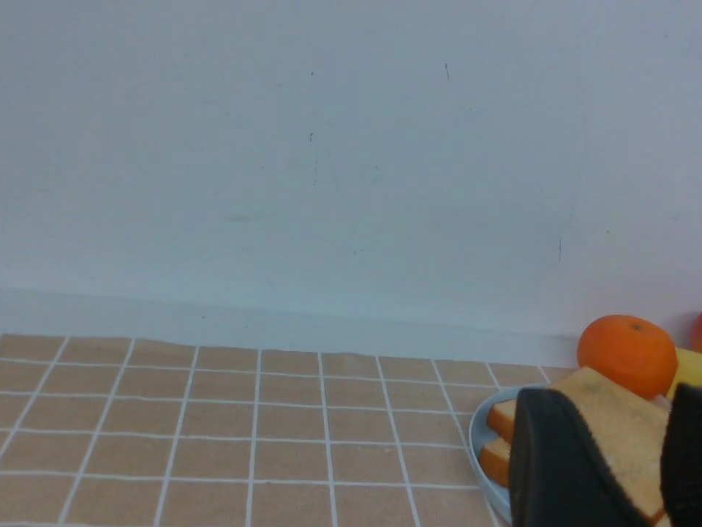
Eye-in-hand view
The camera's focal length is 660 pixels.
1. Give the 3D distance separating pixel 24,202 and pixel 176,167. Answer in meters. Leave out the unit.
0.123
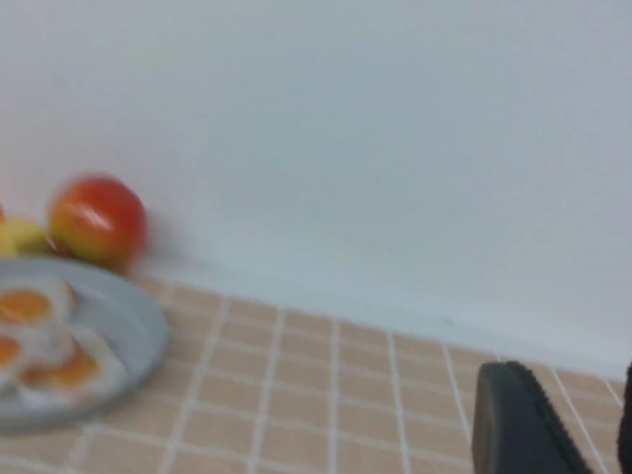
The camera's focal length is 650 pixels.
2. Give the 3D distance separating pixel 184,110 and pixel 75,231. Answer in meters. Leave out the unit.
0.136
